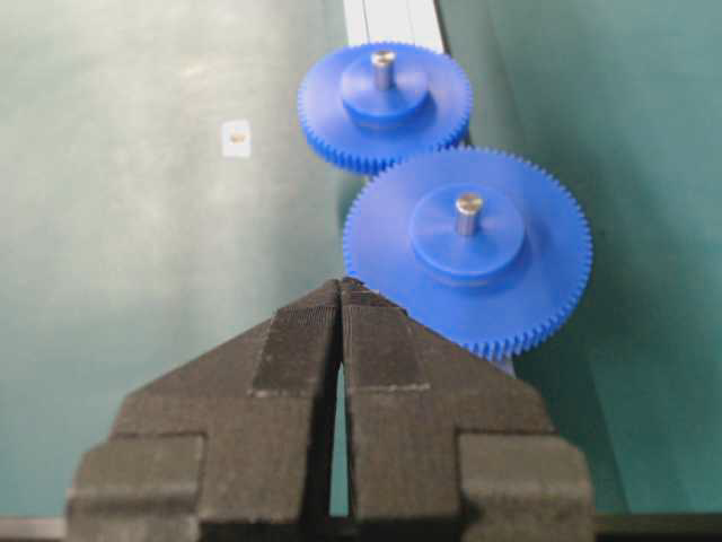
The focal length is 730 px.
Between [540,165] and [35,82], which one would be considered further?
[35,82]

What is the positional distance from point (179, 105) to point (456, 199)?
0.227m

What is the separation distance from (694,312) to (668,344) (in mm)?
25

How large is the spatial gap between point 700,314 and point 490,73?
0.206 m

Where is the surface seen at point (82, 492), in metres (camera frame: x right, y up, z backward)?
(-0.028, -0.022, -0.075)

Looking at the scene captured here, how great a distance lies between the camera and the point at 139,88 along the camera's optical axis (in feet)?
1.646

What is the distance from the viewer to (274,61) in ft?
1.661

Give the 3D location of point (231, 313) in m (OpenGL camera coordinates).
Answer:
(-0.068, -0.017, -0.403)

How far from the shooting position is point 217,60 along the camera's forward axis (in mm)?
511

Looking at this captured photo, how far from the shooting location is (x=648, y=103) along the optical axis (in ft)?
1.519

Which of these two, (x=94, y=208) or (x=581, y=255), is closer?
(x=581, y=255)

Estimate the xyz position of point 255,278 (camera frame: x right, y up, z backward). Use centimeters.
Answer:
(-5.7, 0.2, -41.4)

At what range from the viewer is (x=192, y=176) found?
45.7 cm

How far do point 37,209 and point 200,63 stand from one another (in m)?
0.150

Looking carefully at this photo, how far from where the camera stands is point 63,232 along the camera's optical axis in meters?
0.442

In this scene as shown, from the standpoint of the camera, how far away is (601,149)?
446 mm

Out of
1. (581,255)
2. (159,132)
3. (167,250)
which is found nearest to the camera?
(581,255)

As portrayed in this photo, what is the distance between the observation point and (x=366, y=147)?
390mm

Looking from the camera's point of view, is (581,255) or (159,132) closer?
(581,255)

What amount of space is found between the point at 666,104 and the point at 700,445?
223 mm

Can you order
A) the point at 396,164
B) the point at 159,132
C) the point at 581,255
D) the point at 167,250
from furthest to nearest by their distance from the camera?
the point at 159,132 → the point at 167,250 → the point at 396,164 → the point at 581,255

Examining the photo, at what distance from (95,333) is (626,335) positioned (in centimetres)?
28.5

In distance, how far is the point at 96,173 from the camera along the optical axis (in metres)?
0.464
